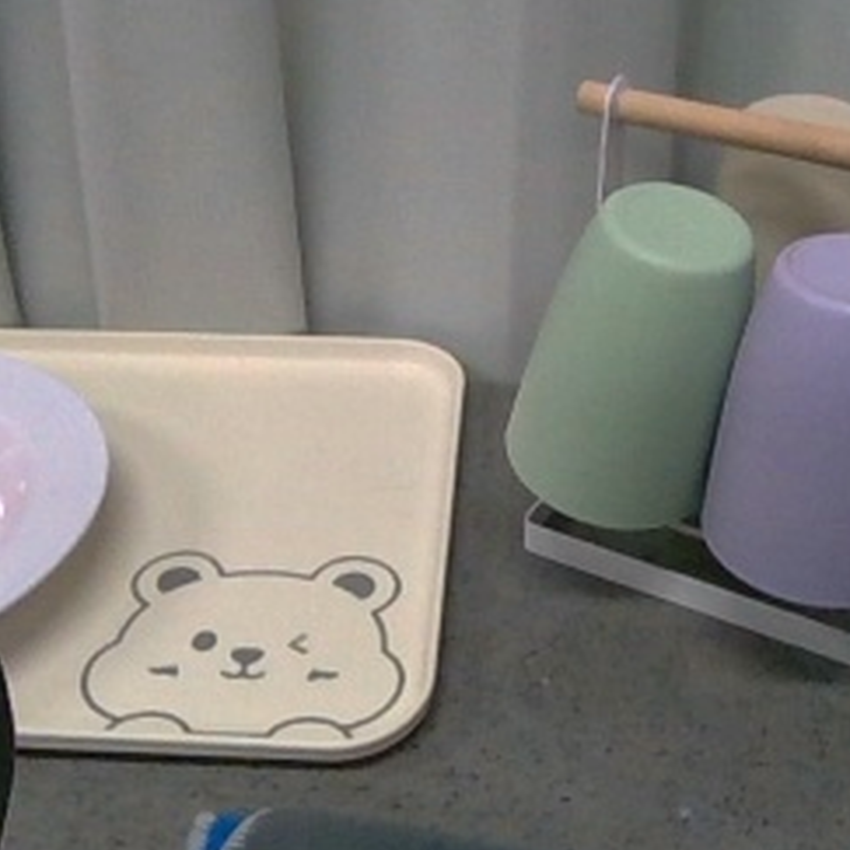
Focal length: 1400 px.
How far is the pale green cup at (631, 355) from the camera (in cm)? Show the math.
Real span ≈ 12.4 cm
Edge pixels: (589, 524), (675, 185)
Span in the image = √((675 - 589)² + (524 - 185)²) = 350 px
Distance = focal length × real span / span in the image = 1400 × 12.4 / 350 = 49.6 cm
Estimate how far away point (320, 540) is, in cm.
57.4
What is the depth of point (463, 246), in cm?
65.4
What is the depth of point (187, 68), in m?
0.607
